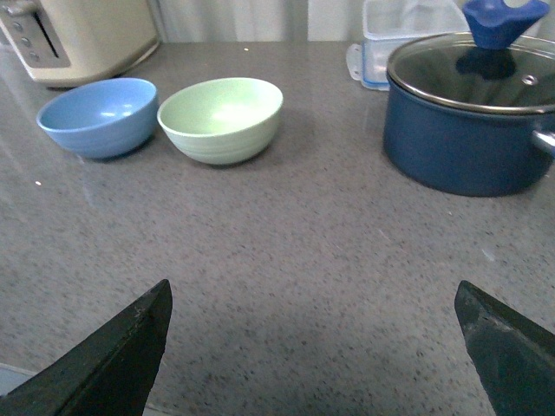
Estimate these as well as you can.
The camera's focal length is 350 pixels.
Am I, at my fingertips, closer than 0.1 metres to the dark blue pot at (461, 152)?
1: Yes 2: No
2

Along the tool's pointing axis, how far past the tip is the green bowl at (220, 121)?
1: 0.34 metres 2: 0.09 metres 3: 0.05 metres 4: 0.17 metres
1

How far must I translate sideways so my jaws align with the green bowl at (220, 121)?
1: 0.08 metres right 2: 0.08 metres left
2

How far away is the blue bowl at (97, 132) from the hand's fingertips?
1: 0.33 metres 2: 0.67 metres 3: 0.16 metres 4: 0.08 metres
1

